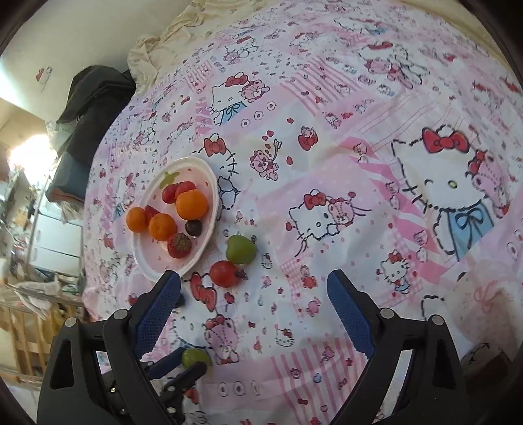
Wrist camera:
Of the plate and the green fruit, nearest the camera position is the green fruit.
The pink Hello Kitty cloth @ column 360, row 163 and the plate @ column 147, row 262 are 32.8 cm apart.
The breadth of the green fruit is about 3.1 cm.
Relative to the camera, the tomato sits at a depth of 20.5 cm.
